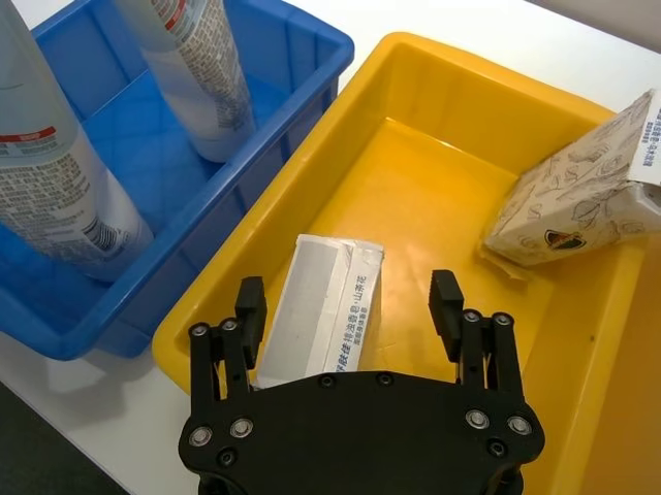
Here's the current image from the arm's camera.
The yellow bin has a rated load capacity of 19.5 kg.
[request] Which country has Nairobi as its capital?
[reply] Kenya
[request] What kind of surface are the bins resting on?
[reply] They are resting on a plain white surface.
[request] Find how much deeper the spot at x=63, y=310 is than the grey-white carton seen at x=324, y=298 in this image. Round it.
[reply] 4 inches.
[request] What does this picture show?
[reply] A black two-fingered gripper is held over a yellow bin containing two boxes, beside a blue bin holding pale cylindrical containers.
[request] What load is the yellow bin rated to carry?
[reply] The yellow bin is rated to carry 19.5 kg.
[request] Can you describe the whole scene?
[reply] Two plastic bins, one blue and one yellow, sit side by side on a white surface. The blue bin holds two pale cylindrical containers with printed labels, and the yellow bin holds a grey-white carton and a beige patterned box. A black gripper reaches in from the bottom of the view, with its fingers open on either side of the carton.
